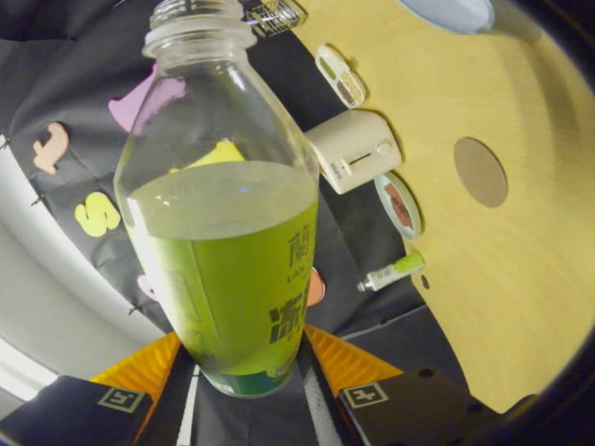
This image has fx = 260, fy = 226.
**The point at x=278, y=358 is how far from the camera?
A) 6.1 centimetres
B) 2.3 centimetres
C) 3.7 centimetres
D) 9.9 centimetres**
D

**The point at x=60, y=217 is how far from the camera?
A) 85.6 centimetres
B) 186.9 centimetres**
A

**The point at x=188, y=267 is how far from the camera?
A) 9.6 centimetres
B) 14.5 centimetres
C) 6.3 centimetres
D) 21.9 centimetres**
C

